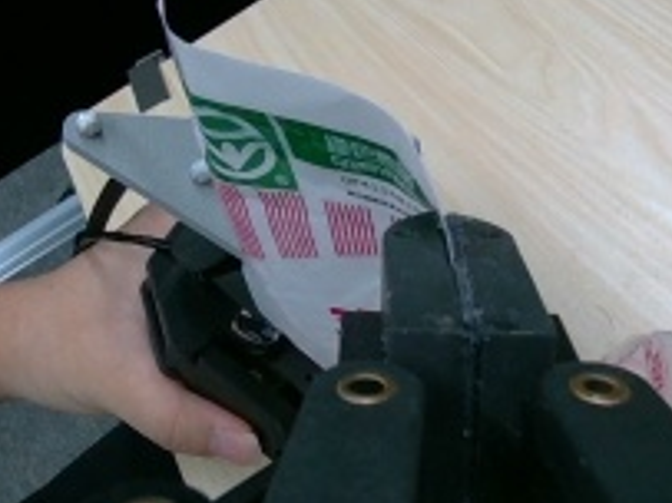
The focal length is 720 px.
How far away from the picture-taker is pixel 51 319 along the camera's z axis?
28.1 centimetres

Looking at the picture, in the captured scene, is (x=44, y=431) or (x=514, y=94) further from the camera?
(x=44, y=431)

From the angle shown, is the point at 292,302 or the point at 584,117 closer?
the point at 292,302

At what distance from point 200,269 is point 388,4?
0.844ft

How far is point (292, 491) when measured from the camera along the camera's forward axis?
6.2cm

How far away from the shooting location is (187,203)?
0.189 meters

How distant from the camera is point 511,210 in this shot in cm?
31.5

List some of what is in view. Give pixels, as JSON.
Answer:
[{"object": "bag", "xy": [319, 206]}]

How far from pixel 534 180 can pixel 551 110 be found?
0.041 metres

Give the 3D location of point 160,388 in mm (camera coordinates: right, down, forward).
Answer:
(-59, 46, 248)

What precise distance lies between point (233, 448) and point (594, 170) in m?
0.192

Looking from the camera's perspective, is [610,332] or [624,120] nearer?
[610,332]

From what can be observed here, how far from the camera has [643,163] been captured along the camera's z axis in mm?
303

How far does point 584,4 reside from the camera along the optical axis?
1.188 feet

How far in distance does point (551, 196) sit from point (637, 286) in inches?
2.22

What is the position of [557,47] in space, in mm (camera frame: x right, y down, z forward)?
(112, -103, 354)

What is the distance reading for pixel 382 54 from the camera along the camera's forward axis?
0.396 metres

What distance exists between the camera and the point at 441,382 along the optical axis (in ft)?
0.277
